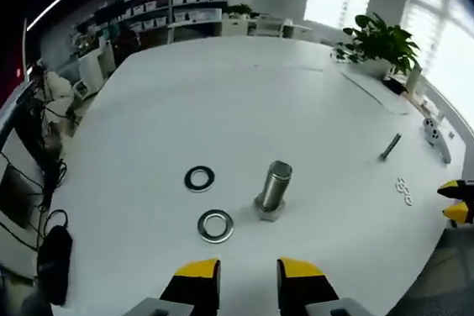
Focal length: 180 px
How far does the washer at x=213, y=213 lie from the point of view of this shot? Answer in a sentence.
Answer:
In camera coordinates, the washer at x=213, y=213 has a depth of 18.3 cm.
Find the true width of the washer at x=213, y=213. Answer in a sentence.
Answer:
From the image, the width of the washer at x=213, y=213 is estimated at 3.6 cm.
